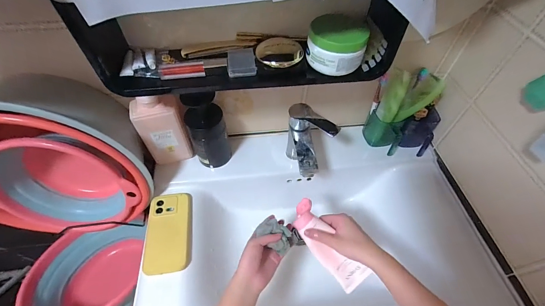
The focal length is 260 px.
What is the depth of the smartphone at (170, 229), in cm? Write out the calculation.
Edges: (165, 194), (165, 273)
Actual size parallel to the image plane ~ 16.9 cm
Apparent size = 273 - 194 = 79 px
Distance = focal length * actual size / apparent size = 260 * 16.9 / 79 = 55.6 cm
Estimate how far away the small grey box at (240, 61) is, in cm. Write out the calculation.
Edges: (227, 66), (256, 66)
Actual size parallel to the image plane ~ 4.9 cm
Apparent size = 256 - 227 = 29 px
Distance = focal length * actual size / apparent size = 260 * 4.9 / 29 = 43.9 cm
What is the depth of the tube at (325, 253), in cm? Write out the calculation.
Edges: (296, 208), (360, 283)
Actual size parallel to the image plane ~ 17.4 cm
Apparent size = sqrt((360 - 296)**2 + (283 - 208)**2) = 99 px
Distance = focal length * actual size / apparent size = 260 * 17.4 / 99 = 45.7 cm
